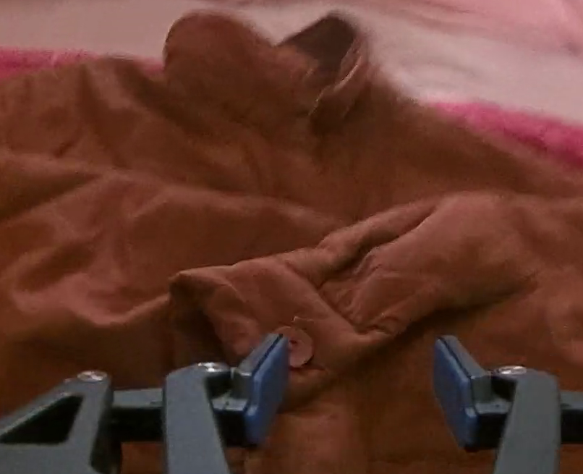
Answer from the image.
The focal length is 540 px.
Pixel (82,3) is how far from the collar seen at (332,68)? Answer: 0.314 metres
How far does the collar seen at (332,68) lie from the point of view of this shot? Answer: 0.325 metres
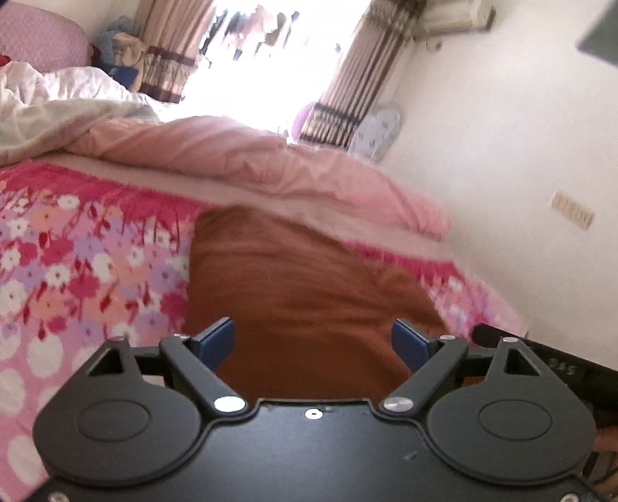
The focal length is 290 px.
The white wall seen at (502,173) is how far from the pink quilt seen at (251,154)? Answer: 1.465 metres
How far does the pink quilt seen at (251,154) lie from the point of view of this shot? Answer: 0.782 metres
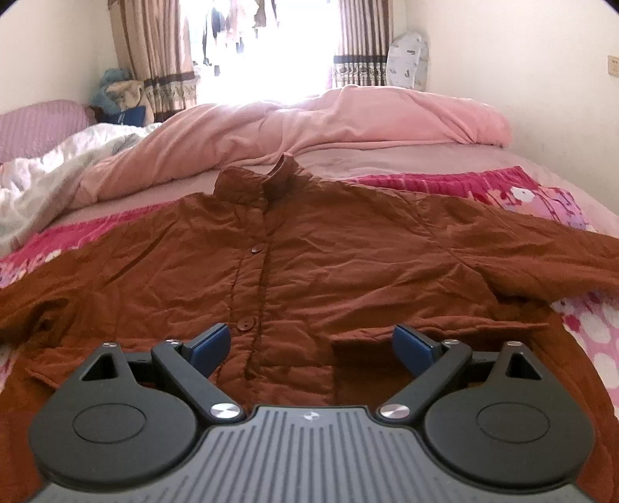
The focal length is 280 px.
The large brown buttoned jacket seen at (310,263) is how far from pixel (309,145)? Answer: 0.527 metres
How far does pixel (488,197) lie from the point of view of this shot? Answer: 0.414 metres
